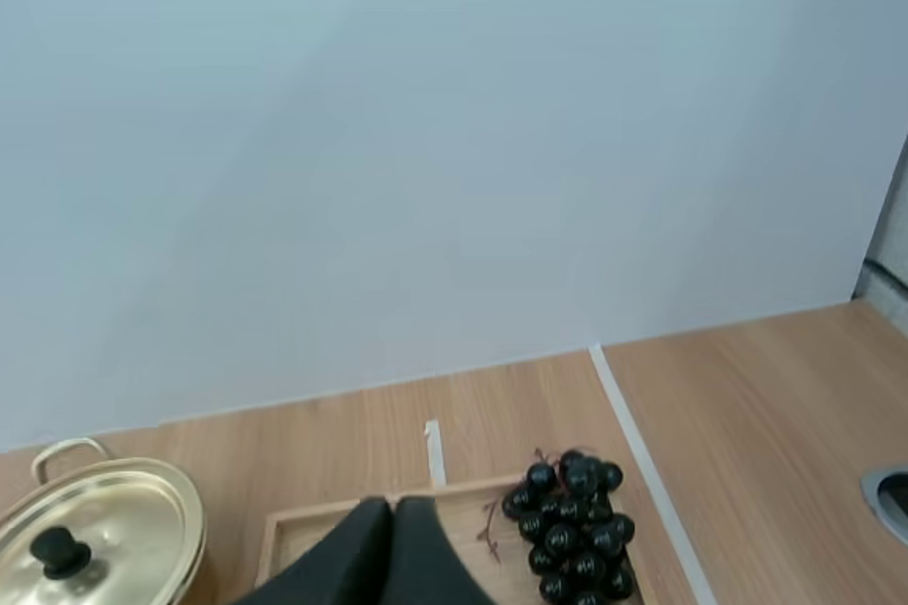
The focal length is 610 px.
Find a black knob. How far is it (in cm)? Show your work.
Position in the image: (57, 549)
Endpoints: (47, 530), (74, 572)
Apparent span = sqrt((74 - 47)^2 + (572 - 530)^2) = 50 px
True span: about 3.2 cm
Distance = focal length * true span / apparent span = 610 * 3.2 / 50 = 39.0 cm
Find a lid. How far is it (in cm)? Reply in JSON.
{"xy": [91, 560], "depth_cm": 38.9}
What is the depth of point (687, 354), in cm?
56.1
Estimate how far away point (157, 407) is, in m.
0.580
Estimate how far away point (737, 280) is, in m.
0.555
